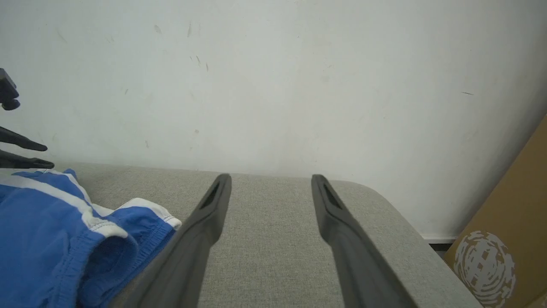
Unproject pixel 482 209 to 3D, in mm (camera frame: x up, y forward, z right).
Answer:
(-176, 635, 667)

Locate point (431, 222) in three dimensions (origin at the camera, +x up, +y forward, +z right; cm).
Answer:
(-24.3, 72.5, 56.3)

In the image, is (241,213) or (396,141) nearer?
(241,213)

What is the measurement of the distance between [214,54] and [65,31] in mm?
298

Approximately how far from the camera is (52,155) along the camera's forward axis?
520 millimetres

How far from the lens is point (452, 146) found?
57.8 centimetres

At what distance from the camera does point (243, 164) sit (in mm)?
572

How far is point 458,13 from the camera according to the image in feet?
1.376

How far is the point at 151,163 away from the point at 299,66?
44.4cm

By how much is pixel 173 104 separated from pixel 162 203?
0.262 metres

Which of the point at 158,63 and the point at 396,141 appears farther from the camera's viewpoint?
the point at 396,141

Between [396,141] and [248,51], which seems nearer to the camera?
[248,51]

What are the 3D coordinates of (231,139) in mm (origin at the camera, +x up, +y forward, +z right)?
(37, 534, -102)

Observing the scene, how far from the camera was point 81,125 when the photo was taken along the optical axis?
49.2 centimetres

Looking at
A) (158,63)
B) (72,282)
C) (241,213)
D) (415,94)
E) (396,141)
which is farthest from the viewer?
(396,141)

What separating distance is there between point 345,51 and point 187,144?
43.1 cm

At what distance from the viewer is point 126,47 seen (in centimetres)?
42.0

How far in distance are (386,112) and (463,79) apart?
195mm

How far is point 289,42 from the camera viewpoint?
1.424 feet

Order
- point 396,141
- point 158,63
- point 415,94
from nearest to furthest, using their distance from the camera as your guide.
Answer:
point 158,63
point 415,94
point 396,141

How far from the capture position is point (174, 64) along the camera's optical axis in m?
0.442

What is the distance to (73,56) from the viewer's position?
0.420 meters

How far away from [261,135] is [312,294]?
376 millimetres
